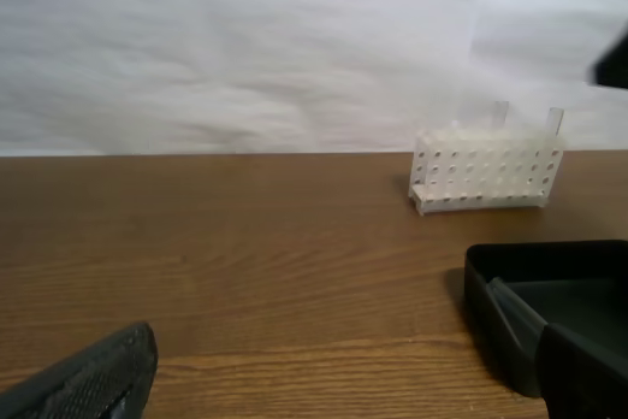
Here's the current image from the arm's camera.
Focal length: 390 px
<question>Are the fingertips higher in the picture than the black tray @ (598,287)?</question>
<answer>No.</answer>
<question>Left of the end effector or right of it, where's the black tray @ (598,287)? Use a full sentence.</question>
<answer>In the photo, the black tray is found to the right of the gripper.</answer>
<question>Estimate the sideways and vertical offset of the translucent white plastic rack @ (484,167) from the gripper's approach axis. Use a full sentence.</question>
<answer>To center the translucent white plastic rack @ (484,167) on the tool axis, the gripper moves 16.1cm to the right and 9.7cm down.</answer>
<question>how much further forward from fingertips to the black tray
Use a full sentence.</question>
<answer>Along where the gripper points, the separation between its tips and the black tray is 24.0cm.</answer>
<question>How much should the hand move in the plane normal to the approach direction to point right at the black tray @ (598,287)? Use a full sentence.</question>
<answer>The sideways and vertical offset from the gripper's axis to the black tray @ (598,287) is 24.4cm to the right and 16.7cm down.</answer>
